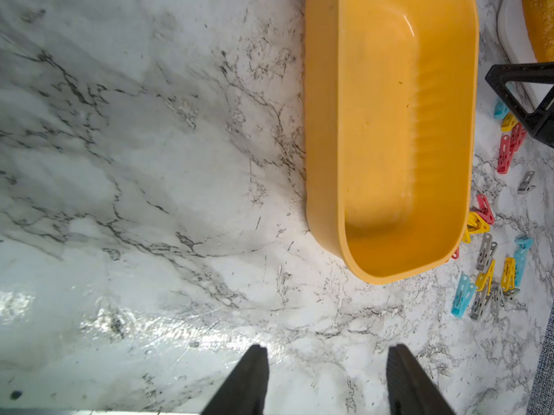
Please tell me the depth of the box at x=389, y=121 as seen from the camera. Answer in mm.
261mm
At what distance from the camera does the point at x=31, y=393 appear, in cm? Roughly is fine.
17cm
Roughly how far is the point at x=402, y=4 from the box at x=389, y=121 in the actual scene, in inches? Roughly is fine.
4in
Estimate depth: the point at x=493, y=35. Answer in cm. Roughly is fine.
33cm
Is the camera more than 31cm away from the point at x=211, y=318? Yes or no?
no
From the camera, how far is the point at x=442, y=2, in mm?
224mm
